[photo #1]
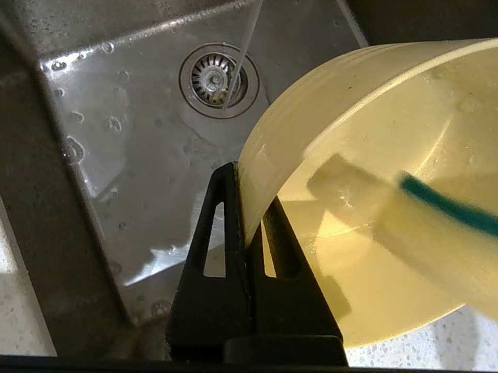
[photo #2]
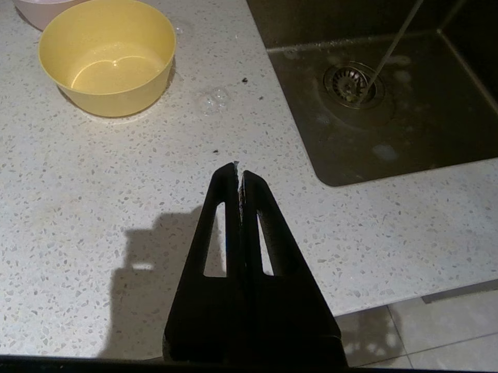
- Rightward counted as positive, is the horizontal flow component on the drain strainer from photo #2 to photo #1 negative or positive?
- Negative
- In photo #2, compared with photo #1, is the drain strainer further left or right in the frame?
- Right
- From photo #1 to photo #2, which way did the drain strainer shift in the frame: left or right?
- Right
